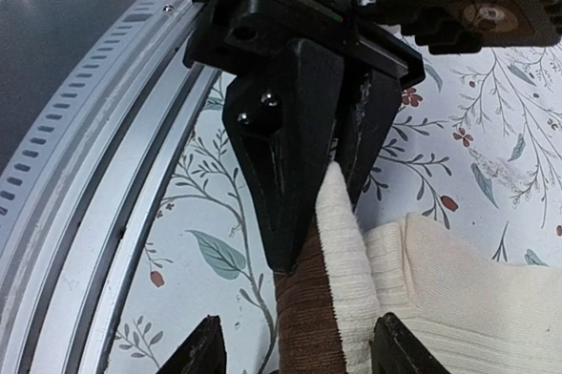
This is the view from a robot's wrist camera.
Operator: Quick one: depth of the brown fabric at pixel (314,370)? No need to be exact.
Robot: 0.08 metres
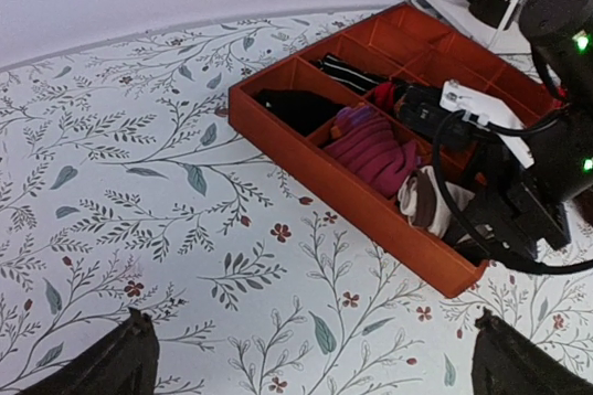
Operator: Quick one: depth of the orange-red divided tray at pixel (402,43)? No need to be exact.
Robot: 0.47 metres
